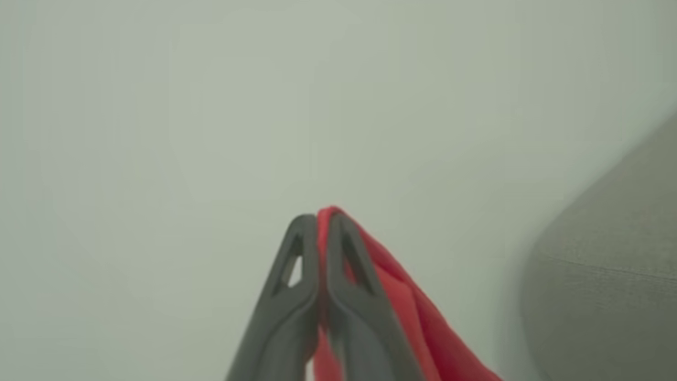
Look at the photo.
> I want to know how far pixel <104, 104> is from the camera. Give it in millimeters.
About 402 millimeters.
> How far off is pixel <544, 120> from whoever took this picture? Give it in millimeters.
It's about 671 millimeters away.
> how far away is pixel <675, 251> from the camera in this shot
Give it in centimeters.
Maybe 48.0 centimeters.
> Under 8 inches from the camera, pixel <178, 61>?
no
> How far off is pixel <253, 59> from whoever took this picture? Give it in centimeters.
Approximately 46.5 centimeters.
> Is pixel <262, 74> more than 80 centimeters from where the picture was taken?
no
